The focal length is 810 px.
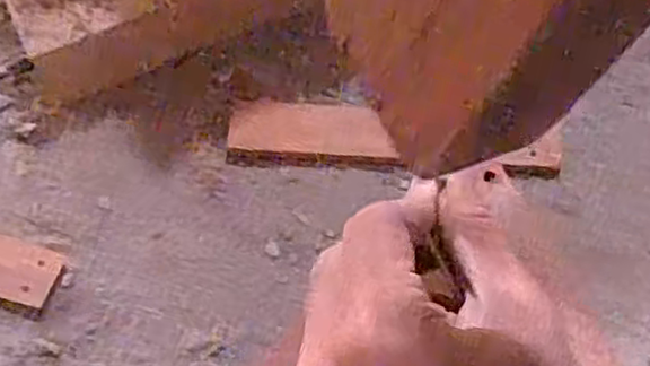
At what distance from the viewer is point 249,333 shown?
0.500m

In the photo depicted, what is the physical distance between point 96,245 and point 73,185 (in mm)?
48

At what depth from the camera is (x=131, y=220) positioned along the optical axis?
1.752 ft

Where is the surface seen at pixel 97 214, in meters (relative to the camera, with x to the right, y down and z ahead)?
(-0.145, 0.022, 0.537)

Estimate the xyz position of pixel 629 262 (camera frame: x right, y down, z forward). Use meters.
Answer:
(0.194, 0.051, 0.501)

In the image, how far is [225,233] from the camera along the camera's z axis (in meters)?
0.529

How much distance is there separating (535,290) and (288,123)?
33.0 cm

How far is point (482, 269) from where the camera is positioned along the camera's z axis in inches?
9.32

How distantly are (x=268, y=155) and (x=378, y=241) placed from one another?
0.326m

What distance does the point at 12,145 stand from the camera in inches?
22.27

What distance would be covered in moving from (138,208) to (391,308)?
0.360 metres

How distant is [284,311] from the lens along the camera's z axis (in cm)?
50.5

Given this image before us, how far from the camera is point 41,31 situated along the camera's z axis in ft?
1.751

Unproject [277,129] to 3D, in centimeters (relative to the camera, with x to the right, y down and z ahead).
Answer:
(-3.0, -3.4, 54.4)

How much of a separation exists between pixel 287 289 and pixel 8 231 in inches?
7.11

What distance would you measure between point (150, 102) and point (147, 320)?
0.501ft

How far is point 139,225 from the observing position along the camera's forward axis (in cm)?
53.2

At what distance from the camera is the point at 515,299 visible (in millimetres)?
229
